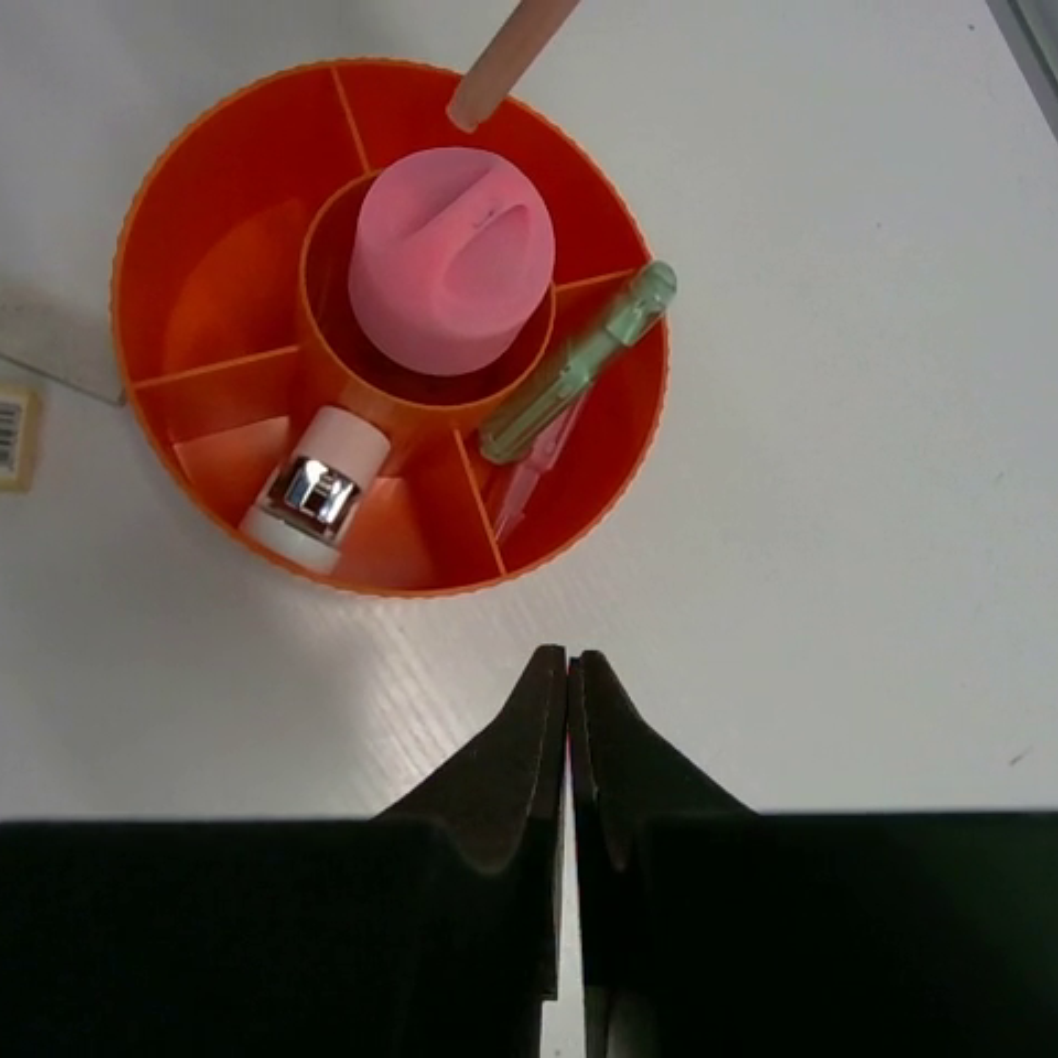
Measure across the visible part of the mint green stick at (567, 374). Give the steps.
True size ≈ 8.2 cm
Endpoints: (486, 458), (671, 269)
Size in the image = √((671 - 486)² + (458 - 269)²) = 264 px
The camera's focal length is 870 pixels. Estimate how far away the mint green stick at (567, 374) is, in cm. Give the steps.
Distance from the camera = focal length × true size / size in the image = 870 × 8.2 / 264 = 27.0 cm
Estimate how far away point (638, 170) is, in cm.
36.9
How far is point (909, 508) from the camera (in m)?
0.399
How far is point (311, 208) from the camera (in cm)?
29.2
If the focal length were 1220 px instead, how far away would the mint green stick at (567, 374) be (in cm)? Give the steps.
Distance from the camera = focal length × true size / size in the image = 1220 × 8.2 / 264 = 37.9 cm
